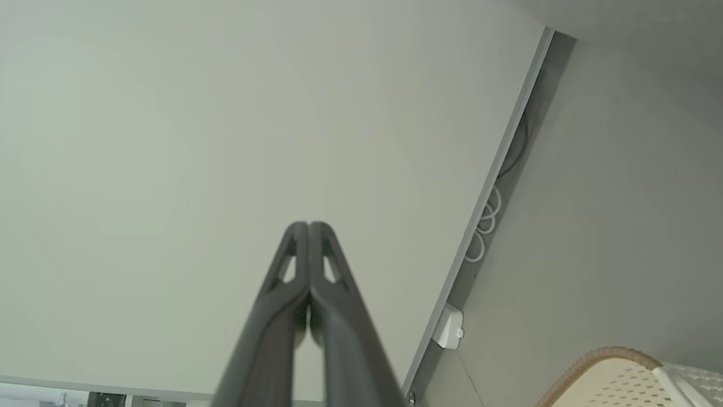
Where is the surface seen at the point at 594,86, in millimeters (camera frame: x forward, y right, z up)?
(658, 373, 188)

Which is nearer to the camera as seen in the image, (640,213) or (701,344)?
(701,344)

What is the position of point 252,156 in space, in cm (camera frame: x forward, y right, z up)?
(64.8, -19.0, 8.3)

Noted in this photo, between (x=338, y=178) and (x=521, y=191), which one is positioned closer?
(x=338, y=178)

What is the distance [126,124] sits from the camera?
1.910 ft

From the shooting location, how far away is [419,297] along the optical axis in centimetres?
85.5

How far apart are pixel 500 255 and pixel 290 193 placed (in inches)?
17.75

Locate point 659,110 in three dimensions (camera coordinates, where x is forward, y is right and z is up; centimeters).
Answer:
(54.8, 39.5, 12.3)

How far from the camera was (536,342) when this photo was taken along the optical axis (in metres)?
0.689

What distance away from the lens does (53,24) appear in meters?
0.503

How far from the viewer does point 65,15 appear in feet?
1.650

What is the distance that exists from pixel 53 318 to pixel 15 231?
206mm

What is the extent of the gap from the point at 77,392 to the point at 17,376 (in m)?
0.133

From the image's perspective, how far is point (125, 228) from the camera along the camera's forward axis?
0.651 metres

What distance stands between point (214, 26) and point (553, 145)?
0.608m

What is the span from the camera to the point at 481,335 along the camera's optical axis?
2.736 feet

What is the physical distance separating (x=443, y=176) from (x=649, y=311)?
14.32 inches

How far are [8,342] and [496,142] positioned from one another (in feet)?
3.515

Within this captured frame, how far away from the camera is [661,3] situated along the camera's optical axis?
22.4 cm

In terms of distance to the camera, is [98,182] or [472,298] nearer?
[98,182]

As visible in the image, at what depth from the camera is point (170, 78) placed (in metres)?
0.571

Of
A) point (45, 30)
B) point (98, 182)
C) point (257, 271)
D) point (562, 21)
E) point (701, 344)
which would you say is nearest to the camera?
point (562, 21)

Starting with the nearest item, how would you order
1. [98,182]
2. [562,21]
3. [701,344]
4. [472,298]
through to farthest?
[562,21]
[701,344]
[98,182]
[472,298]
